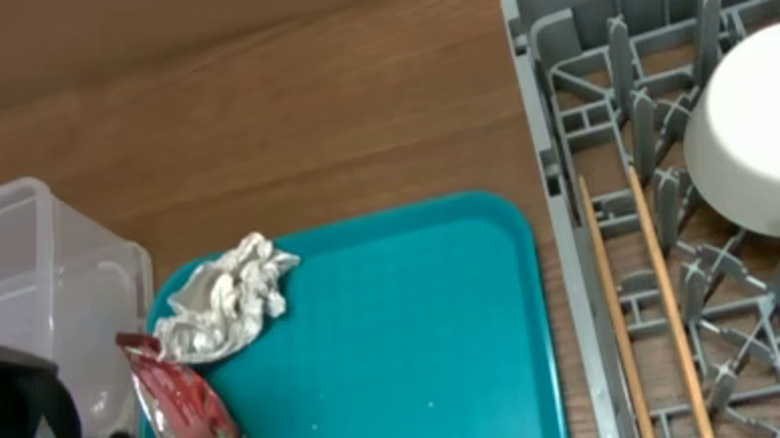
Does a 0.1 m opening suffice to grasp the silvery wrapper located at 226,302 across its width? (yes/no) yes
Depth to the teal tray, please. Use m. Close to 0.439 m.
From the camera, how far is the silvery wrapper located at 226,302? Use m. Roughly 0.462 m.
